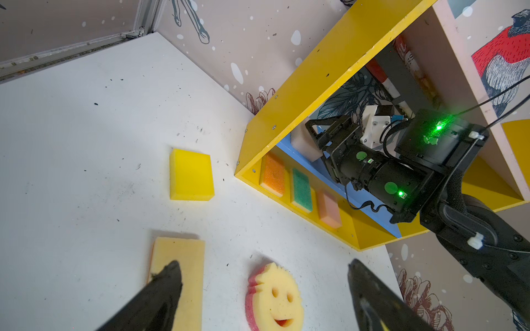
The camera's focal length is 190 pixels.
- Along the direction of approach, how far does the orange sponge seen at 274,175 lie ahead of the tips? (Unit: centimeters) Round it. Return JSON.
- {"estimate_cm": 36}
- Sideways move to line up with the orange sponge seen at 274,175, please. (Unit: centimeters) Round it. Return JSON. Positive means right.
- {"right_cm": 3}
